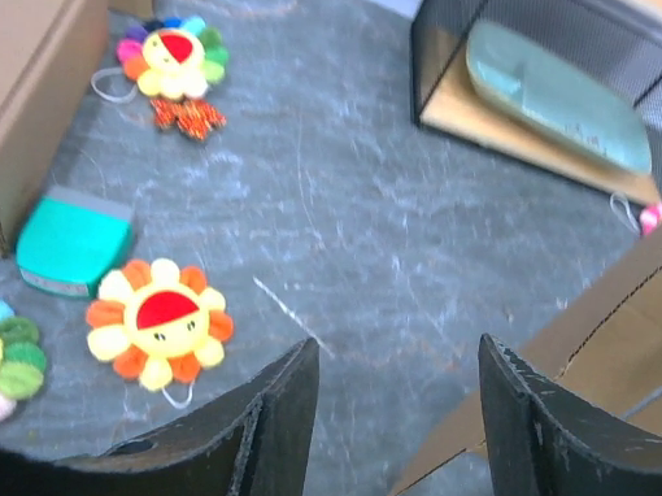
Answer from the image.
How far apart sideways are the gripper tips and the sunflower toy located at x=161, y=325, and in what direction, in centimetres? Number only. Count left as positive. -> 11.7
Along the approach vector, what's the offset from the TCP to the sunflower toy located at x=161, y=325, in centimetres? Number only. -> 6.4
